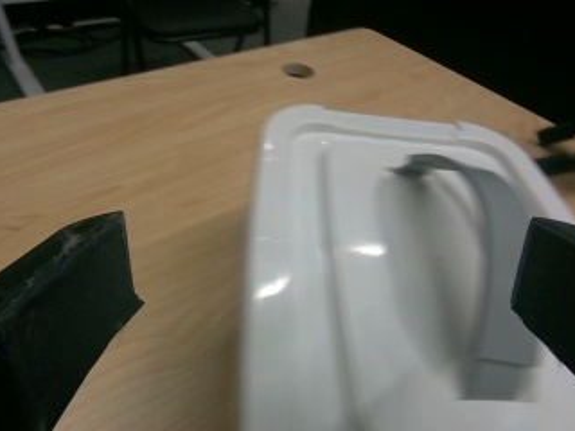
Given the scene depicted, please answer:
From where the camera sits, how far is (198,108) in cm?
46.9

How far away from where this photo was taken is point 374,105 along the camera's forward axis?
529mm

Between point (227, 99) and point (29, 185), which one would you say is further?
point (227, 99)

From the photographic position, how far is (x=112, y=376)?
0.246m

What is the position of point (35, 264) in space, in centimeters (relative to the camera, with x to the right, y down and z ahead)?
(-4.2, 0.8, 6.5)

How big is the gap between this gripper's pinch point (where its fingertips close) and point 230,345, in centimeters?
18.3

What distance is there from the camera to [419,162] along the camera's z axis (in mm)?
229

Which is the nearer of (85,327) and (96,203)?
(85,327)

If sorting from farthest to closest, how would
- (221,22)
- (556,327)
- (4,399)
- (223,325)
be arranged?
(221,22)
(223,325)
(556,327)
(4,399)

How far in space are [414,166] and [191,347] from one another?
18.7 cm

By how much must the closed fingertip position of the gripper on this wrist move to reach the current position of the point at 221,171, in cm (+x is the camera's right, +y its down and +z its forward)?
(-7.5, -5.2, 28.2)

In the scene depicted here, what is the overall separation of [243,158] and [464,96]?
374 mm

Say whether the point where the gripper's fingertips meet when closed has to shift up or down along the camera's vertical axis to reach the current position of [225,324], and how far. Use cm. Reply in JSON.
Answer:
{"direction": "down", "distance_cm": 7.1}

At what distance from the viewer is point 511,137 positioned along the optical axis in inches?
20.19

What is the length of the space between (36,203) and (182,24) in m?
0.990

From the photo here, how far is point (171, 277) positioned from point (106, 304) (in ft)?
0.753

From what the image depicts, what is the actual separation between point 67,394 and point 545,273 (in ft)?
0.313

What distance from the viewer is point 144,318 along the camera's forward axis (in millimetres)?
275

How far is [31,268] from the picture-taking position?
0.210 ft

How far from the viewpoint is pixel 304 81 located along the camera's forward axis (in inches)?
21.69

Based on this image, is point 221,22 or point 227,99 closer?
point 227,99

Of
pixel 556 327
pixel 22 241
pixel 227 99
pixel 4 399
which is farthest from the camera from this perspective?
pixel 227 99

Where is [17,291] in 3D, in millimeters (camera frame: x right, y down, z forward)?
(-40, 11, 58)

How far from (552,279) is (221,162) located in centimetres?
35.5

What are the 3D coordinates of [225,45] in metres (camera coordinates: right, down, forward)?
(-0.325, -0.890, 2.037)

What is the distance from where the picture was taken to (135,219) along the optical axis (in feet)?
1.107

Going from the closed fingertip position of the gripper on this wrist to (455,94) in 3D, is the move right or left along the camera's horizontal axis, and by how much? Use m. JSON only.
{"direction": "right", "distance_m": 0.242}
